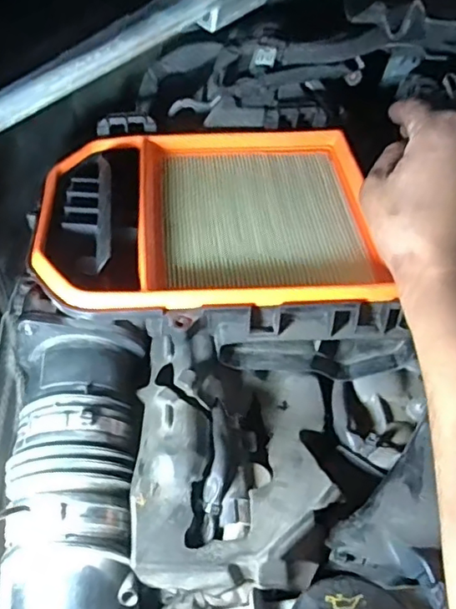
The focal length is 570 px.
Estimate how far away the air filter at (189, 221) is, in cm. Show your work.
Endpoints: (28, 261), (376, 252)
Actual size ~ 24.2 cm
Apparent size = sqrt((376 - 28)**2 + (261 - 252)**2) = 348 px
Distance from the camera = focal length * actual size / apparent size = 570 * 24.2 / 348 = 39.6 cm
